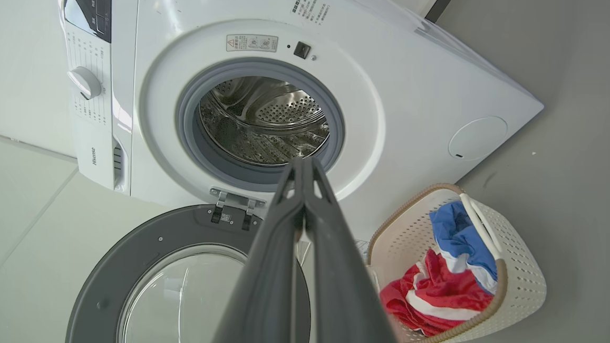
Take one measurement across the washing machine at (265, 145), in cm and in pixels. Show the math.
Physical span ≈ 91.4 cm
Edges: (76, 152), (508, 138)
Span in the image = sqrt((508 - 76)^2 + (152 - 138)^2) = 432 px
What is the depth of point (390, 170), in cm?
57.1
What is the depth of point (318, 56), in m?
0.424
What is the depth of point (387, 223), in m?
0.596
